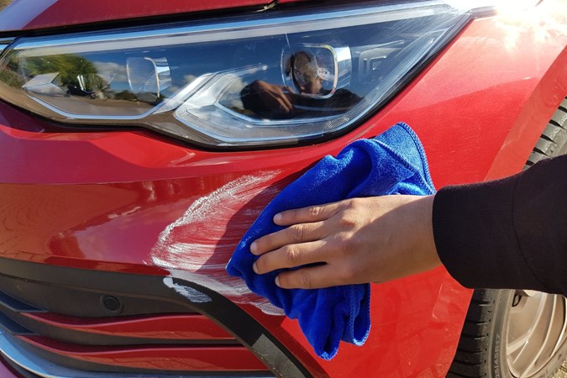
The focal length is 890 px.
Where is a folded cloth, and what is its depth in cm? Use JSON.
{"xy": [326, 186], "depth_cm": 97.9}
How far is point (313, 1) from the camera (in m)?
1.047
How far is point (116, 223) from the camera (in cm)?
103.0
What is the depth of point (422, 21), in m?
1.052
